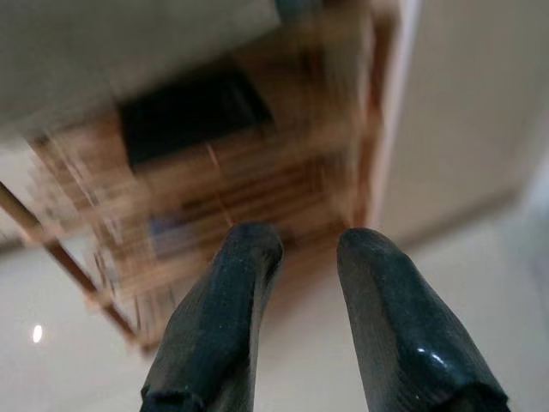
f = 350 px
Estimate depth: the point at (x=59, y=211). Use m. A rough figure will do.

Roughly 0.53 metres.

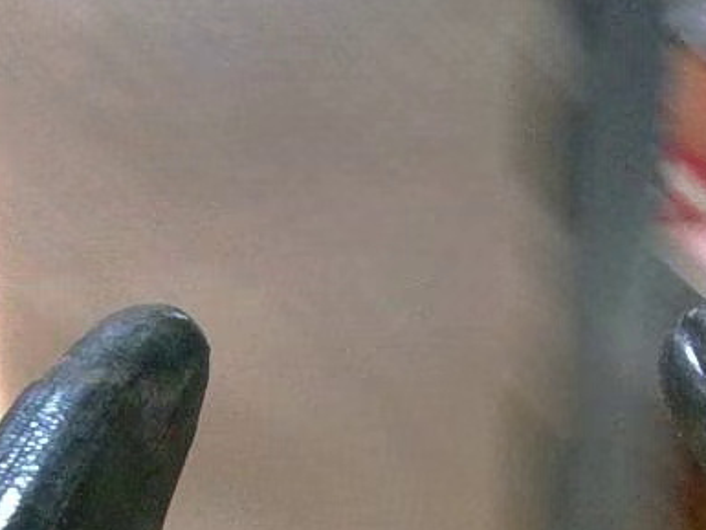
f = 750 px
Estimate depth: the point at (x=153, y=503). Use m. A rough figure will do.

Roughly 0.08 metres.

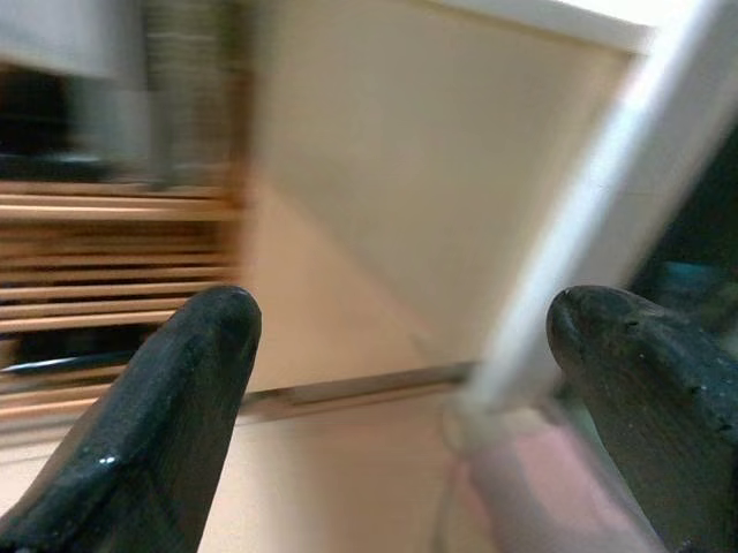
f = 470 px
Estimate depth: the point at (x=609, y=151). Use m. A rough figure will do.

Roughly 0.76 metres.

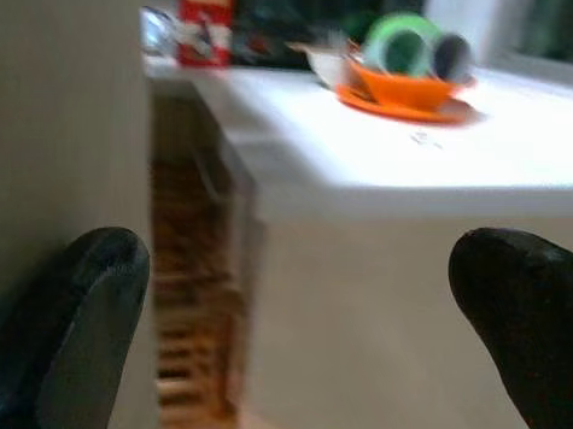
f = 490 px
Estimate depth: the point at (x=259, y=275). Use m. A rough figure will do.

Roughly 0.46 metres.

